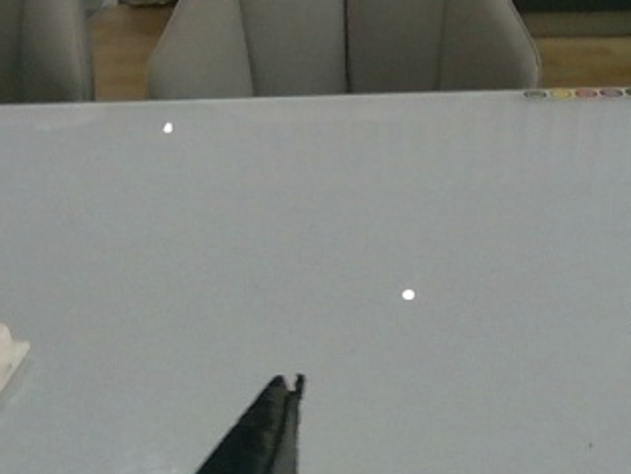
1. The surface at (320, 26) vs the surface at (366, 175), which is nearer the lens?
surface at (366, 175)
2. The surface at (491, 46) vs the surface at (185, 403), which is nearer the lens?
surface at (185, 403)
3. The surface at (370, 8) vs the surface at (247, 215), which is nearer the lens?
surface at (247, 215)
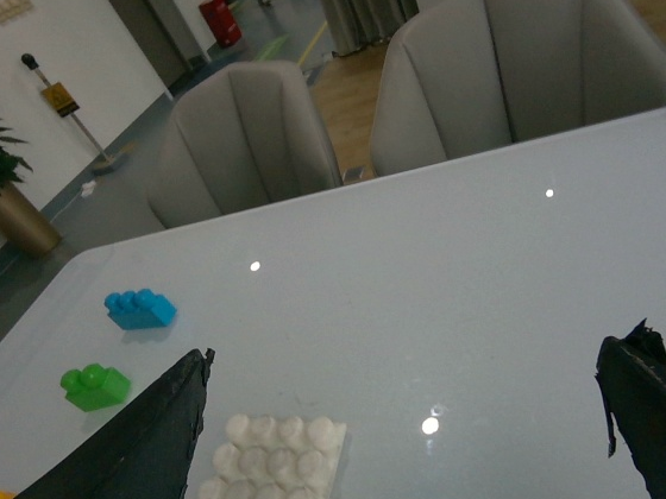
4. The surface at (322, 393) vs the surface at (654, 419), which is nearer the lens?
surface at (654, 419)
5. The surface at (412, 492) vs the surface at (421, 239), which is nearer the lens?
surface at (412, 492)
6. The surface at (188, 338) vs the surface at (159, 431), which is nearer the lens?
surface at (159, 431)
